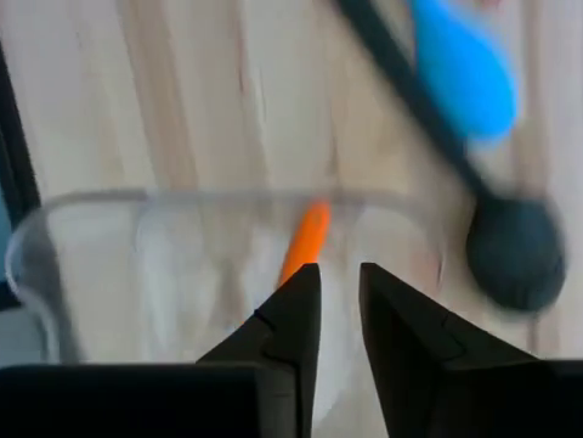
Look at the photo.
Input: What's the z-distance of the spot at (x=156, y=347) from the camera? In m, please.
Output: 0.266 meters
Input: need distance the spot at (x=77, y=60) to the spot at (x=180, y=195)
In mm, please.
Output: 98 millimeters
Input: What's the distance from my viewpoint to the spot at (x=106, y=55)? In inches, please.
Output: 9.3 inches
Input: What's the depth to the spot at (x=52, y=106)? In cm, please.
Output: 24.0 centimeters
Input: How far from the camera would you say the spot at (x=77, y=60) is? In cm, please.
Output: 23.7 centimeters
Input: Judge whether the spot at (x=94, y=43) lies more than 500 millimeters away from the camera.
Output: no
